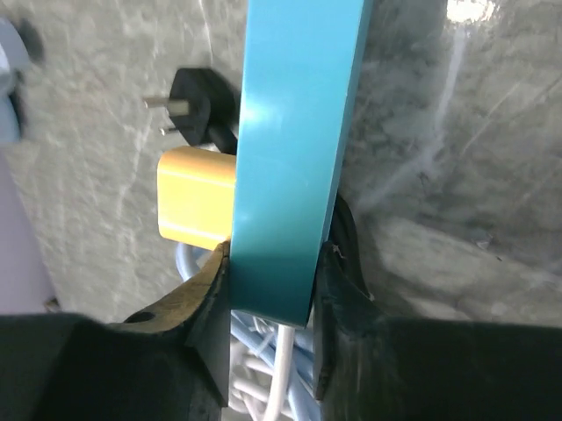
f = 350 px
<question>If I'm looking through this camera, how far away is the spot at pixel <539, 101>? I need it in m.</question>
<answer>Looks like 0.12 m.</answer>
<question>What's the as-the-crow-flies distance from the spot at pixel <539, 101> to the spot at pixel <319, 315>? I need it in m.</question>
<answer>Straight line: 0.11 m.</answer>
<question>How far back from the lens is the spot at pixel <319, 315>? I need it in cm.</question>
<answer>It's about 8 cm away.</answer>
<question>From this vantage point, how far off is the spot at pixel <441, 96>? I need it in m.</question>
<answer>It's roughly 0.13 m from the lens.</answer>
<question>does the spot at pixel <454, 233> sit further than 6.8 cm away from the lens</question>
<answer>yes</answer>
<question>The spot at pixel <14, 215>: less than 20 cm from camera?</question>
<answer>no</answer>
